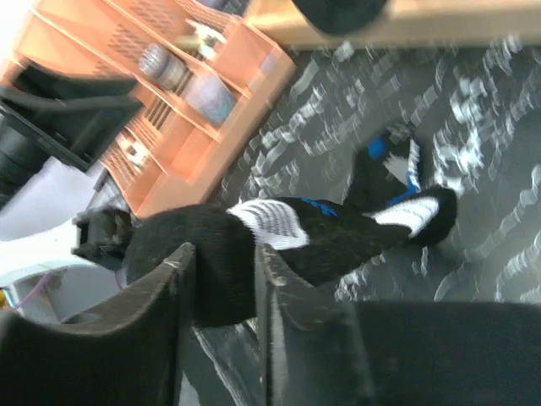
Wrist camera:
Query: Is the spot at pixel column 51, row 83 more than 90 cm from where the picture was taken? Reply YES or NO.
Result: NO
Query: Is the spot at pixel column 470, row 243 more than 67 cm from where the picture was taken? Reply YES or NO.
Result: NO
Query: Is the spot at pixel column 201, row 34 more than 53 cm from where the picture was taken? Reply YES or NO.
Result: YES
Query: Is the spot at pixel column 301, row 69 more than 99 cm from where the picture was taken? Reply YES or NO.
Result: NO
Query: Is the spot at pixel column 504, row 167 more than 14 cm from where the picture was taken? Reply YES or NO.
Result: YES
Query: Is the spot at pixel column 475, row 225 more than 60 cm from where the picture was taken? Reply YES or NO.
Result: NO
